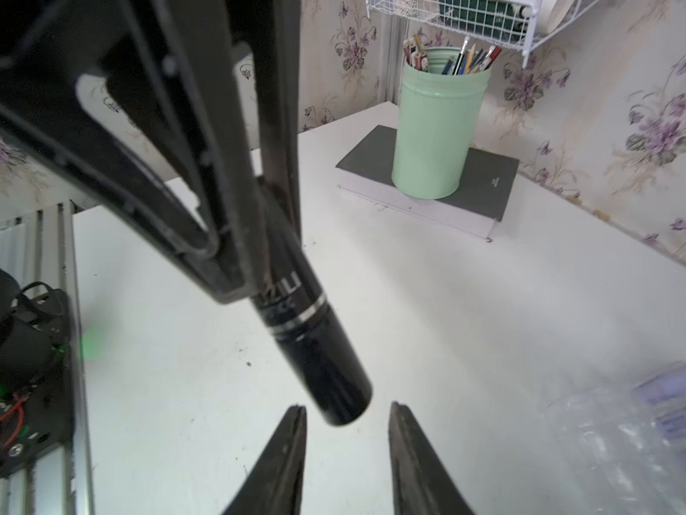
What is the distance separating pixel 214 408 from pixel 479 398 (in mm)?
274

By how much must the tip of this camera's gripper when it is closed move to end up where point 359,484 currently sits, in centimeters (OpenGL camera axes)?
(1.4, -13.7, -16.0)

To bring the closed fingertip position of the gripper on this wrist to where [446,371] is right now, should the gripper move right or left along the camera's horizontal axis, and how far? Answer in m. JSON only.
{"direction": "right", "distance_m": 0.112}

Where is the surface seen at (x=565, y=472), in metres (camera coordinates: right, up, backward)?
(0.199, -0.179, -0.258)

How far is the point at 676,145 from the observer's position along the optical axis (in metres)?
0.393

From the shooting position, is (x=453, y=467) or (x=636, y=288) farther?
(x=636, y=288)

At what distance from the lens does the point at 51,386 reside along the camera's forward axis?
0.305m

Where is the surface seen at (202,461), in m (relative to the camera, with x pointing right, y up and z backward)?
(-0.131, -0.177, -0.270)

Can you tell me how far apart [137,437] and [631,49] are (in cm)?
74.7

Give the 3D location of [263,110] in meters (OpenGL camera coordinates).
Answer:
(-0.024, 0.041, -0.086)

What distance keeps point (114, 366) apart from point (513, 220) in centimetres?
57.4

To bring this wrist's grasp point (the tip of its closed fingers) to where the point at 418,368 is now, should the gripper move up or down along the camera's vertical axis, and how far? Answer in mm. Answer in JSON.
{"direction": "down", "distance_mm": 64}

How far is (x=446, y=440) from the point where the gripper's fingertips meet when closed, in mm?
233

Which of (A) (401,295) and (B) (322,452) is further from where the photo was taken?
(A) (401,295)

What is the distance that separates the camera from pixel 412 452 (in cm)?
7.2

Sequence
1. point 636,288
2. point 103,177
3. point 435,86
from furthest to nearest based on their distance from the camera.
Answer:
point 636,288, point 435,86, point 103,177

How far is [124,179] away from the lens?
6.8 cm

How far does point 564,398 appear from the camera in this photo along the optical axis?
0.967 ft

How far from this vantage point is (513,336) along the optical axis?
338 mm

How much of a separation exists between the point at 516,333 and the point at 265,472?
1.165 ft

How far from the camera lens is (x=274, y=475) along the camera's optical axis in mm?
66

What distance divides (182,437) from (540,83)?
699 millimetres

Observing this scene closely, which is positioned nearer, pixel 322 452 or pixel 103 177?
pixel 103 177

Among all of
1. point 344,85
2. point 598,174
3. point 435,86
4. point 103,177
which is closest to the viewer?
point 103,177

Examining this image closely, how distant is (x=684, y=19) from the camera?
348 millimetres

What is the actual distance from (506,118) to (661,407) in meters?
0.489

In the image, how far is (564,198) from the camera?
529 mm
